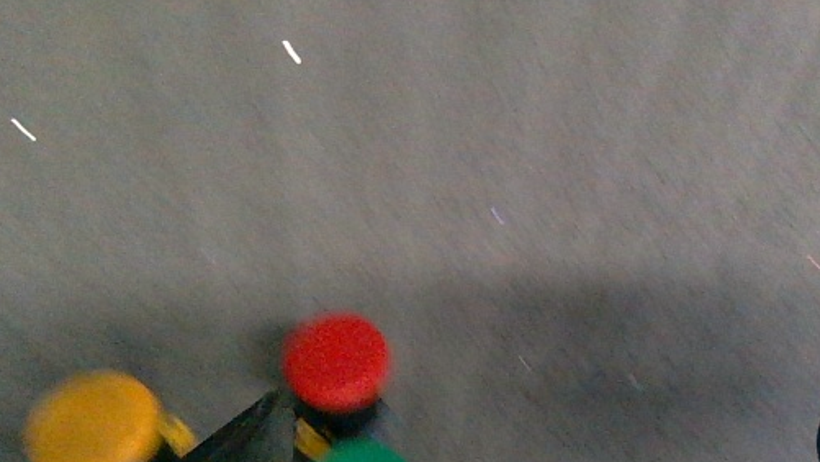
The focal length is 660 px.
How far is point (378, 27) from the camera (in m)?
0.563
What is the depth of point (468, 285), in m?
0.382
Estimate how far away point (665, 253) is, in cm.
41.9
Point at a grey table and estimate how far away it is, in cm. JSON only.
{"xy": [626, 207], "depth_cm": 44.7}
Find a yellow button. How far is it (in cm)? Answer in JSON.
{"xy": [94, 430], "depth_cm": 20.6}
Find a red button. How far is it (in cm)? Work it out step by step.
Pixel: (339, 361)
Edges: (282, 364), (390, 364)
Size in the image = 390 - 282 = 108 px
True size ≈ 4.0 cm
Distance = focal length × true size / size in the image = 660 × 4.0 / 108 = 24.4 cm
